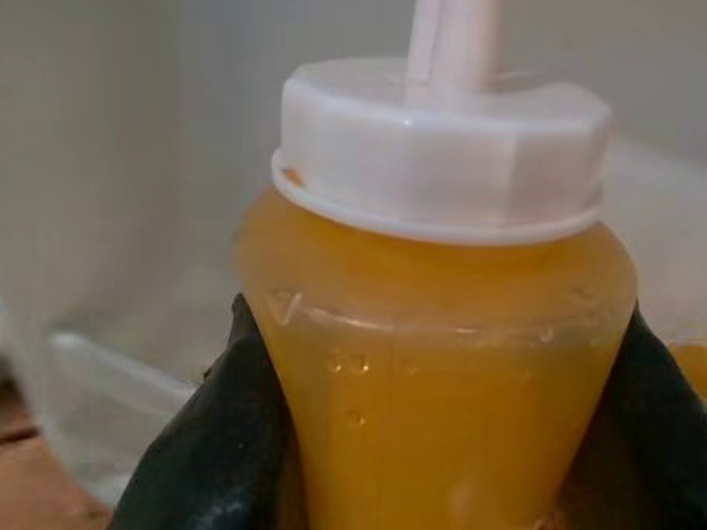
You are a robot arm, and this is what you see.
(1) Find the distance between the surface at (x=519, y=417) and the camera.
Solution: 5.9 cm
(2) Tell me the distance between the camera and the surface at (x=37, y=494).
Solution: 33.3 cm
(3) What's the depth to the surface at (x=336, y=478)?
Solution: 6.6 cm
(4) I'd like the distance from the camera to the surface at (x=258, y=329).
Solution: 6.7 cm
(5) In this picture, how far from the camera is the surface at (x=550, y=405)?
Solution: 6.0 cm
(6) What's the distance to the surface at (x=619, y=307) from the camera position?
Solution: 6.1 cm
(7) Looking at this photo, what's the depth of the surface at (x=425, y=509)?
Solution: 6.4 cm
